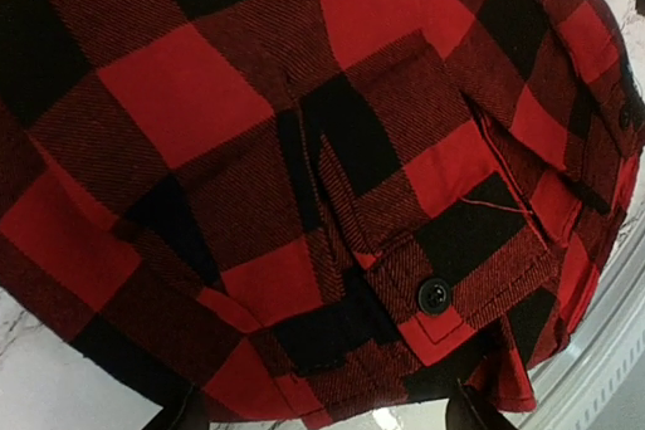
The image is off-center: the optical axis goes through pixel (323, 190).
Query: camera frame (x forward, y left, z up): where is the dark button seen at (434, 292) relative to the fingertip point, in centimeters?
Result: (3.3, -3.3, 2.2)
